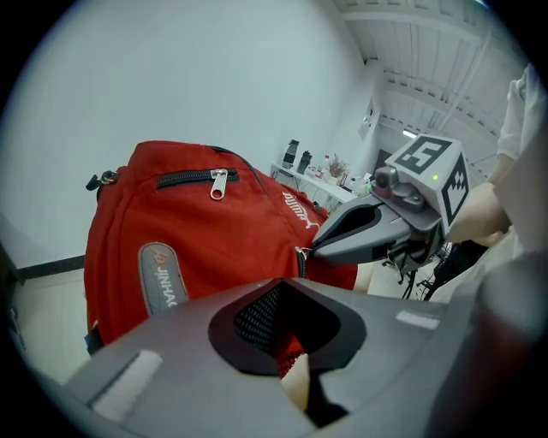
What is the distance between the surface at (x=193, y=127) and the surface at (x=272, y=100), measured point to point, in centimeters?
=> 57.5
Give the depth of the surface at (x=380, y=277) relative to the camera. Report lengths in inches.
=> 61.9
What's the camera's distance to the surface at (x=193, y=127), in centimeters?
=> 55.7
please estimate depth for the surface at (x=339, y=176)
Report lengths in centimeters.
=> 113.7
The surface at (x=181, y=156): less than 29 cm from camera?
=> yes
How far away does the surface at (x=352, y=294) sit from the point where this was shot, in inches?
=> 2.6
